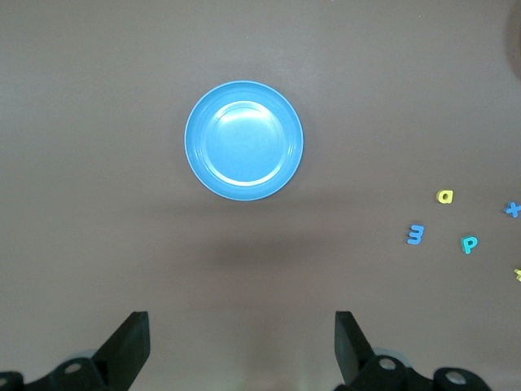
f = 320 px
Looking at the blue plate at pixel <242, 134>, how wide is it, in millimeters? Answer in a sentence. Side to side, the width of the blue plate at pixel <242, 134> is about 197 millimeters.
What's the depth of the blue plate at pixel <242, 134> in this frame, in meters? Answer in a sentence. The camera is separated from the blue plate at pixel <242, 134> by 0.540 meters.
